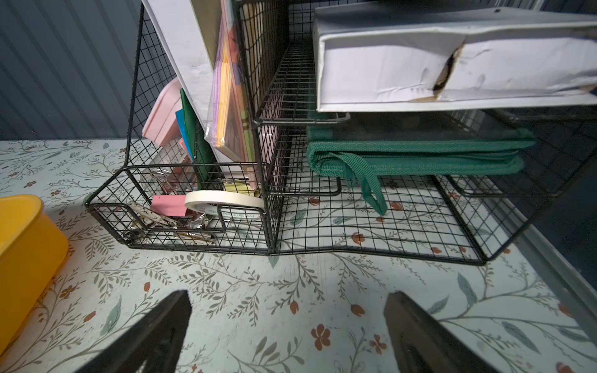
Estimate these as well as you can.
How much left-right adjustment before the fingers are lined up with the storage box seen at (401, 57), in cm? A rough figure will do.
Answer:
right by 7cm
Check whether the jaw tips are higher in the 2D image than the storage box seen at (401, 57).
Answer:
no
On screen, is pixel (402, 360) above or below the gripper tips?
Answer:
below
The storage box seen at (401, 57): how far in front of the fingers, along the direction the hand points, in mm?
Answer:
83mm
